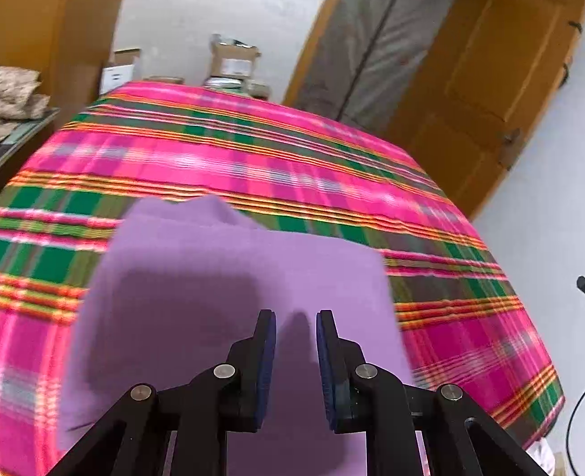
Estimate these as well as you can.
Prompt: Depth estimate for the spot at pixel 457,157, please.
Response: Around 1.146 meters.

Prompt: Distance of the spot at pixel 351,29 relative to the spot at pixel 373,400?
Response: Around 1.831 meters.

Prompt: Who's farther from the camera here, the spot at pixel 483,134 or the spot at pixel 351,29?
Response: The spot at pixel 351,29.

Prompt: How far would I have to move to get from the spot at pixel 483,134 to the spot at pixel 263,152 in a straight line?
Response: Around 1.147 meters.

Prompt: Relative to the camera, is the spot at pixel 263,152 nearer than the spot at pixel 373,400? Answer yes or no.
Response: No.

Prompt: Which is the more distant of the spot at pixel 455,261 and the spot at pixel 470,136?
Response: The spot at pixel 470,136.

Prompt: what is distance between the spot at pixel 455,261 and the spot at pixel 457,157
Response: Around 1.056 meters.

